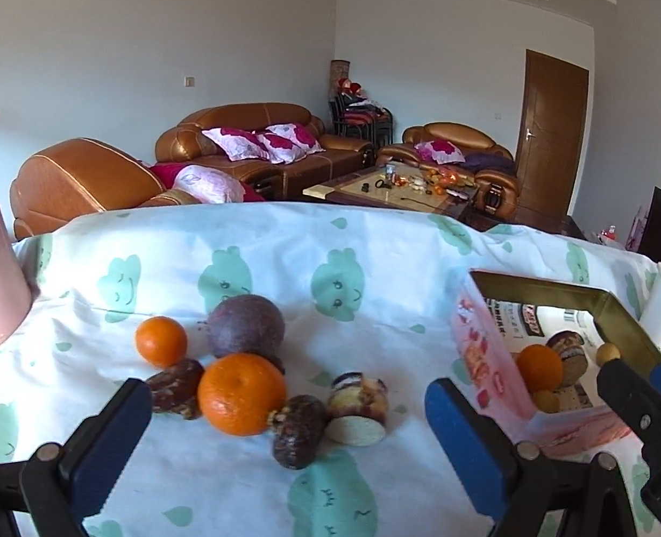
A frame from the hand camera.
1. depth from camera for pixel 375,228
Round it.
From where the picture was taken, pixel 375,228 is about 28 centimetres away.
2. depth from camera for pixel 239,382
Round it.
From where the picture was taken, pixel 239,382 is about 15 centimetres away.
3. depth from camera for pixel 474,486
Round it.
From where the picture was taken, pixel 474,486 is about 7 centimetres away.
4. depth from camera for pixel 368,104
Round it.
From where the picture was taken, pixel 368,104 is about 374 centimetres away.
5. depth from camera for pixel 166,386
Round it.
From where the picture was taken, pixel 166,386 is about 15 centimetres away.
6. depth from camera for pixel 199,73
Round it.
From where the picture was taken, pixel 199,73 is about 234 centimetres away.
